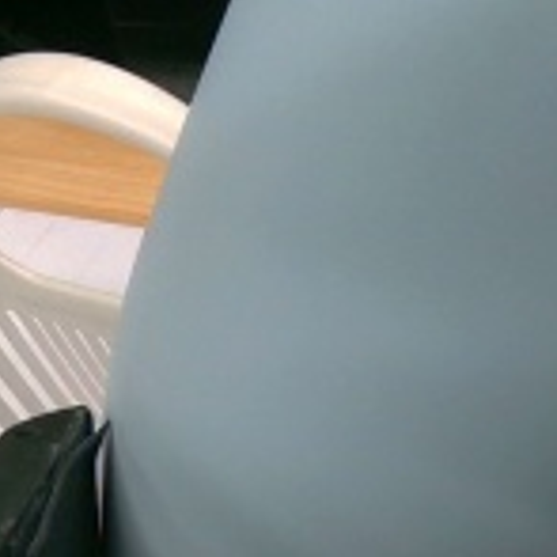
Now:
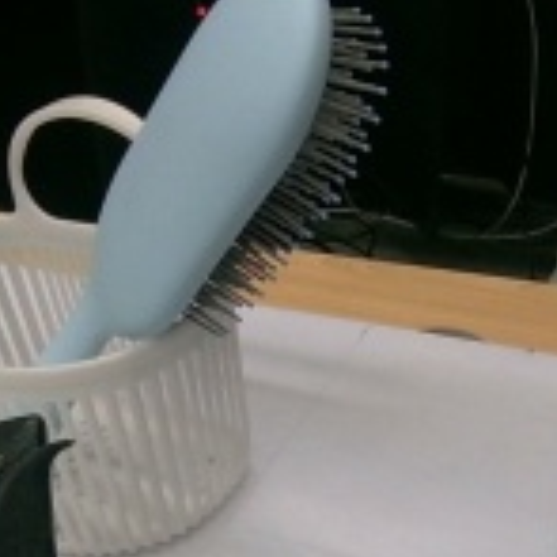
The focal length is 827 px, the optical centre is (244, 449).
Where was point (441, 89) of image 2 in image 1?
out of view
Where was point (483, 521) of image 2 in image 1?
out of view
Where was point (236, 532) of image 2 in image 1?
out of view
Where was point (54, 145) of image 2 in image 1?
out of view
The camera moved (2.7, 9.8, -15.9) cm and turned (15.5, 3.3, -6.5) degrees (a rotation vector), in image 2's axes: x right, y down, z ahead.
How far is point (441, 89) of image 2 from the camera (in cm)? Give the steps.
Same point in image 1: out of view, so can't triangulate
Depth by eye ~ 156.6 cm
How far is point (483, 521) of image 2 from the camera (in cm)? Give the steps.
Same point in image 1: out of view, so can't triangulate
Depth by eye ~ 30.4 cm
